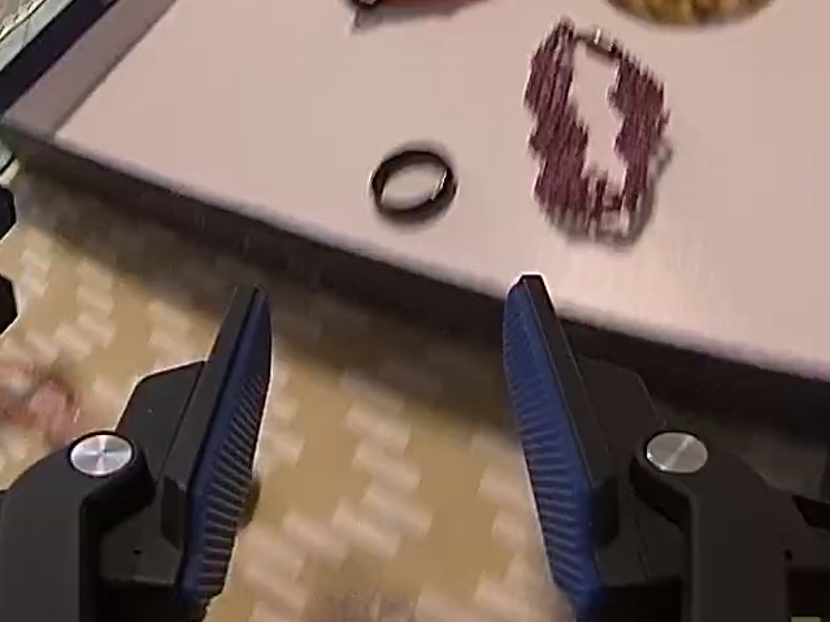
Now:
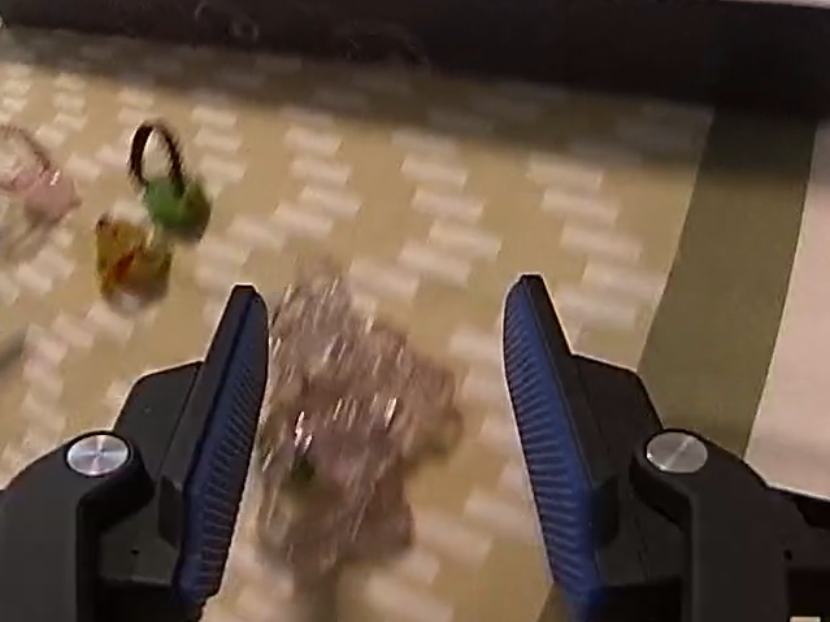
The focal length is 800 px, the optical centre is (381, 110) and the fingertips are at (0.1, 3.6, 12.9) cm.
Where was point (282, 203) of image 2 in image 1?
[342, 502]
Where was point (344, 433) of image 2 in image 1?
out of view
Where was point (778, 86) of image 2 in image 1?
out of view
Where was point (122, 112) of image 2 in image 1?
[155, 332]
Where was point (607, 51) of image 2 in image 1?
[728, 394]
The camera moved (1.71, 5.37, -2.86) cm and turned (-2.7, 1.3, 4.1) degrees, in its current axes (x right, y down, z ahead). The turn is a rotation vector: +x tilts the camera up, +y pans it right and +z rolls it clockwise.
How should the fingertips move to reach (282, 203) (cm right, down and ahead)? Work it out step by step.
Same point in image 1: (342, 502)
Lens distortion: too large to triangulate
Depth by eye ≈ 18.5 cm
Right of the camera = (x − centre x) × depth ÷ focal length = (282 − 381) × 18.5 ÷ 800 = -2.3 cm
Down from the camera = (y − centre y) × depth ÷ focal length = (203 − 110) × 18.5 ÷ 800 = 2.2 cm
From the fingertips = (right, down, depth) − fingertips = (-2.3, 2.2, 18.5) − (0.1, 3.6, 12.9) = (-2.4, -1.4, 5.6) cm
Would closing now pinch that exact spot? no
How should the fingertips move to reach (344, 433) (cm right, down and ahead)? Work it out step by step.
Same point in image 1: out of view, so can't triangulate
Depth by eye ≈ 14.0 cm
Right of the camera ≈ -0.7 cm
Down from the camera ≈ 6.0 cm
From the fingertips = (right, down, depth) − fingertips = (-0.7, 6.0, 14.0) − (0.1, 3.6, 12.9) = (-0.8, 2.4, 1.1) cm
Would closing now pinch that exact spot? no
